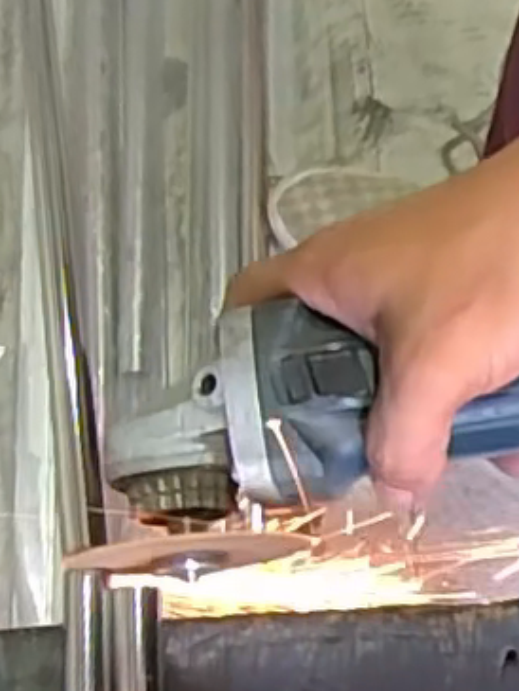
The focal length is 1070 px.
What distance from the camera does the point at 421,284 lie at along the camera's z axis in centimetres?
34.7

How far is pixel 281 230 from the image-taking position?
0.851 metres

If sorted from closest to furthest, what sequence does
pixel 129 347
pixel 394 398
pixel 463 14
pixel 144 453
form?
pixel 394 398
pixel 144 453
pixel 129 347
pixel 463 14

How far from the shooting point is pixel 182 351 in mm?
846

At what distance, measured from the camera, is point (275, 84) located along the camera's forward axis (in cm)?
93.8

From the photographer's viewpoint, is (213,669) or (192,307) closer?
(213,669)

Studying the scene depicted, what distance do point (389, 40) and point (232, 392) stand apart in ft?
2.153

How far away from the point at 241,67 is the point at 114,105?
0.120m

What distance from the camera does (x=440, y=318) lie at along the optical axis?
0.336 meters

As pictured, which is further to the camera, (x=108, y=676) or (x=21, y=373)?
(x=21, y=373)

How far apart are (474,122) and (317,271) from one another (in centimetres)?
56.1

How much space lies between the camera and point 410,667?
410mm

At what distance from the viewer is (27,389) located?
83.2 cm

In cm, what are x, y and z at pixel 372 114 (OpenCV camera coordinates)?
(9.8, -20.1, 93.0)

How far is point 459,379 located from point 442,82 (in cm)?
65.1

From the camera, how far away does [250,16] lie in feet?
3.091

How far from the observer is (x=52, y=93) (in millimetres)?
902

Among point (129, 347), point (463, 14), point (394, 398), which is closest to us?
point (394, 398)

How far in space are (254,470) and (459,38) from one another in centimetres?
68.7

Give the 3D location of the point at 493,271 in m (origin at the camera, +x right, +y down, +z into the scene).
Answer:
(0.073, -0.023, 0.338)

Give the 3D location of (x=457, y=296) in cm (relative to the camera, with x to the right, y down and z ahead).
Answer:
(6.2, -1.6, 33.8)

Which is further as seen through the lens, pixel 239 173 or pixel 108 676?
pixel 239 173

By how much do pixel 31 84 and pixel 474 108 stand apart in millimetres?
381
